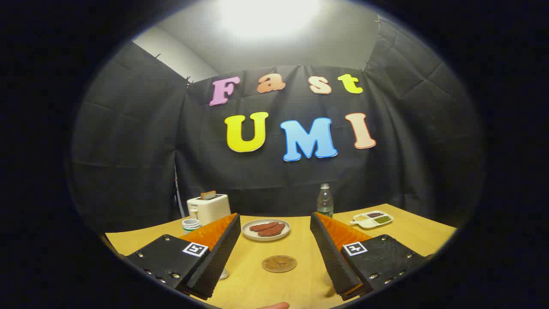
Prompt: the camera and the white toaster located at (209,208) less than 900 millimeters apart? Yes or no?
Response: Yes

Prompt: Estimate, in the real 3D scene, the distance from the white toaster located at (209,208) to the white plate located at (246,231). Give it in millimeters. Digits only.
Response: 178

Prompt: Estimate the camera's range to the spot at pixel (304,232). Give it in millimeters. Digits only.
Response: 467

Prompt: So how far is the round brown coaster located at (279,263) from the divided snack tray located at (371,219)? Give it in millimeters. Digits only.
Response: 431

